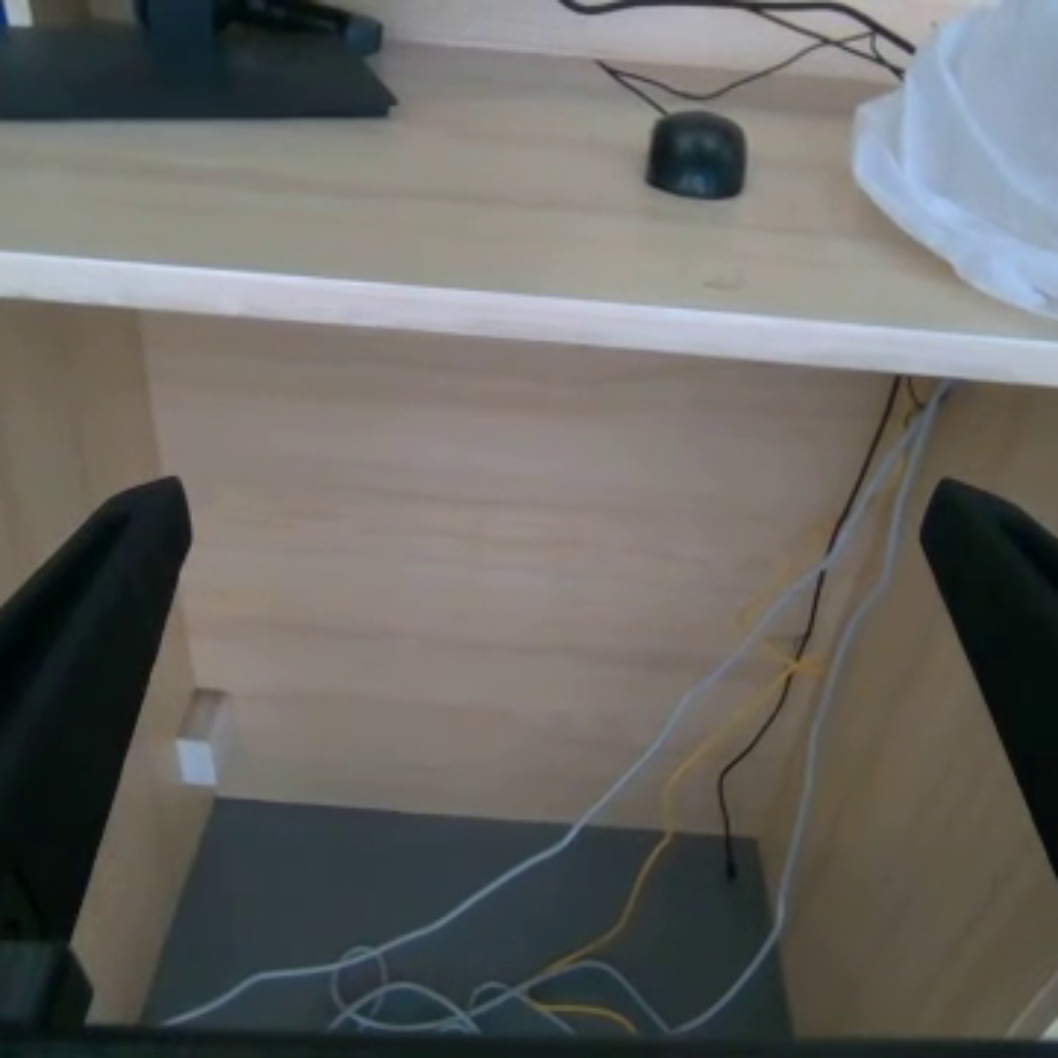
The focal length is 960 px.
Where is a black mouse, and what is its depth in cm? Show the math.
Pixel: (700, 145)
Edges: (650, 149), (747, 161)
Span in the image = √((747 - 650)² + (161 - 149)²) = 98 px
Physical span ≈ 5.2 cm
Depth = focal length × physical span / span in the image = 960 × 5.2 / 98 = 50.9 cm
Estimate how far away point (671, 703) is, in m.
1.203
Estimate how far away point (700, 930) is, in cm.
124.3
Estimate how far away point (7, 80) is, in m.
0.551
